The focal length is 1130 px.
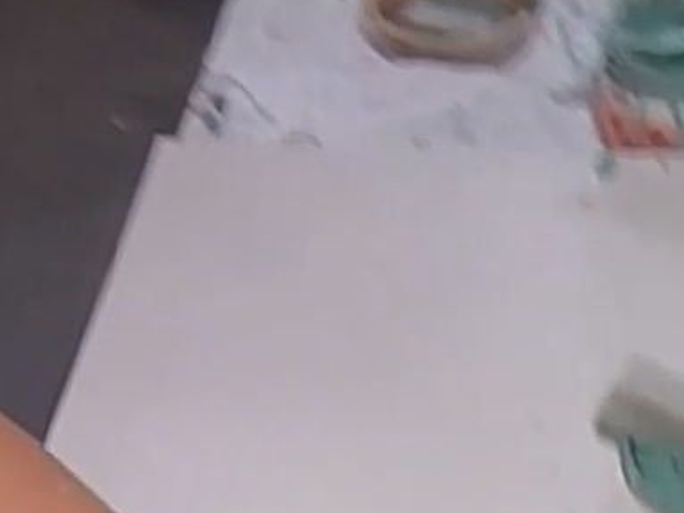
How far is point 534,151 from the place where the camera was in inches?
28.16

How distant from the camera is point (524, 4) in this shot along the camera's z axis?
32.65 inches

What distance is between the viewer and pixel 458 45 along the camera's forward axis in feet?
2.63

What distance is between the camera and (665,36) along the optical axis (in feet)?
2.29

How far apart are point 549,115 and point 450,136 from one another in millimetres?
68

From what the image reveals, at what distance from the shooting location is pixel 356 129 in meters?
0.77

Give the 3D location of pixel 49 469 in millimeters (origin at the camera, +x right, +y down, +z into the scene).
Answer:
(-93, 68, 371)

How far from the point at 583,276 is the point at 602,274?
0.039 feet

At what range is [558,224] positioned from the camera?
673 millimetres

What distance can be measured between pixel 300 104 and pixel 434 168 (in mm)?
116

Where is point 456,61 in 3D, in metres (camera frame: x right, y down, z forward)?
(0.082, -0.136, 0.799)

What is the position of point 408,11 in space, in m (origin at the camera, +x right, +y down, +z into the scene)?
(0.050, -0.176, 0.832)

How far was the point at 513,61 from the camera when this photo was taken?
79.8 centimetres

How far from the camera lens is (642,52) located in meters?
0.70

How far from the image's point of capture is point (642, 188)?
0.66 metres

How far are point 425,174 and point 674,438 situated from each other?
11.50 inches

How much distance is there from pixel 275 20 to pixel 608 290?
384mm
